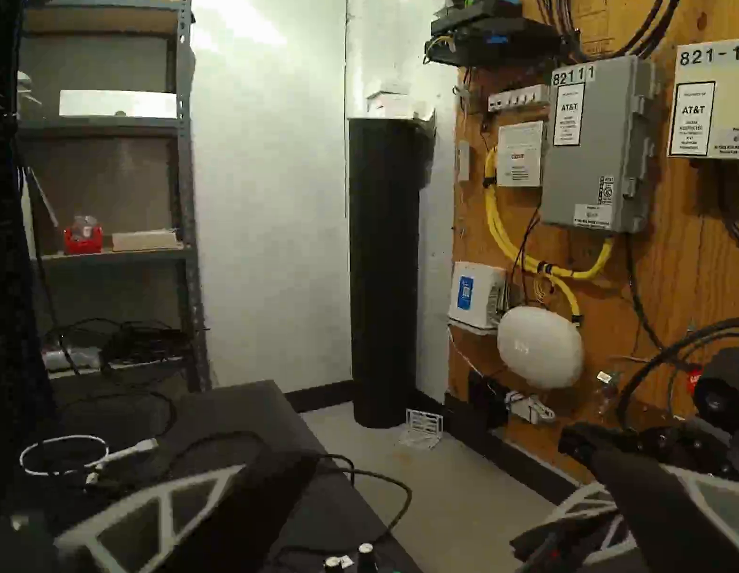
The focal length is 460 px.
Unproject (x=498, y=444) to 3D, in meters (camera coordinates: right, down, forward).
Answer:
(0.456, 0.569, 1.580)

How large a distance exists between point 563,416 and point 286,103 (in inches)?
60.06

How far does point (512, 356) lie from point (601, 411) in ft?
0.940

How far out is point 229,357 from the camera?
1910 millimetres

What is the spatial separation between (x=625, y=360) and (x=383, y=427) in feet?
3.797

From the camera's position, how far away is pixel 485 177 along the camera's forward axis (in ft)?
4.834

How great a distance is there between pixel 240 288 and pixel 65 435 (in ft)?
4.478

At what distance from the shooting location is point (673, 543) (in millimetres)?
69

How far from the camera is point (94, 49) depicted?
1.508 metres

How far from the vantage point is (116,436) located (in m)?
0.540

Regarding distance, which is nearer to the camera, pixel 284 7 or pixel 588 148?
pixel 588 148

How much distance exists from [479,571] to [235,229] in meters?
1.457

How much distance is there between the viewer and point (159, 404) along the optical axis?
629 millimetres

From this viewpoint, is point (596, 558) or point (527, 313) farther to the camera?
point (527, 313)

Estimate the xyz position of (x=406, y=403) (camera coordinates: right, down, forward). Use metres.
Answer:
(0.149, 0.509, 2.000)

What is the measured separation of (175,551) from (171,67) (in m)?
1.864

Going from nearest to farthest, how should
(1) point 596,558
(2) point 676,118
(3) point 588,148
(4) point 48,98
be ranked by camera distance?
(1) point 596,558, (2) point 676,118, (3) point 588,148, (4) point 48,98

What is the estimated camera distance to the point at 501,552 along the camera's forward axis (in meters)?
1.183

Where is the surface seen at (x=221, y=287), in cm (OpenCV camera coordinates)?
(-57.1, -0.1, 185.4)

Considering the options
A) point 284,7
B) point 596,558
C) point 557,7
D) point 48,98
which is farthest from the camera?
point 284,7

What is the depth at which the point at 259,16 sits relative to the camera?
175.4 cm

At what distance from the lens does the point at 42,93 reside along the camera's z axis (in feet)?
4.779

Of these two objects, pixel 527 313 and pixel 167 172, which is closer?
pixel 527 313
